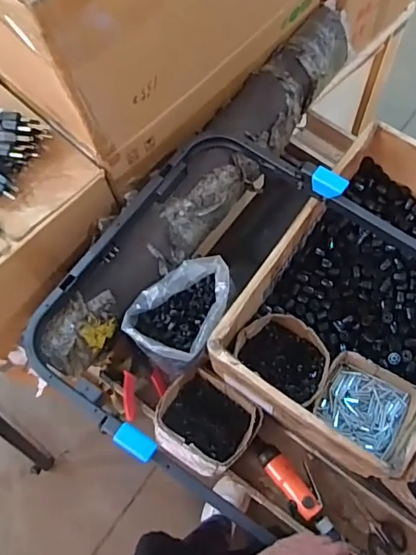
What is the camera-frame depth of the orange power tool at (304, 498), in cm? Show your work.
Edges: (265, 446), (337, 540)
True span across the line of sight: about 20.8 cm
Span in the image = sqrt((337 - 265)^2 + (540 - 446)^2) = 118 px
Focal length: about 500 px
Depth = focal length * true span / span in the image = 500 * 20.8 / 118 = 88.1 cm
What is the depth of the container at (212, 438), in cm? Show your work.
Edges: (166, 390), (246, 449)
True span across the line of sight: about 17.5 cm
Span in the image = sqrt((246 - 166)^2 + (449 - 390)^2) = 99 px
Depth = focal length * true span / span in the image = 500 * 17.5 / 99 = 88.4 cm
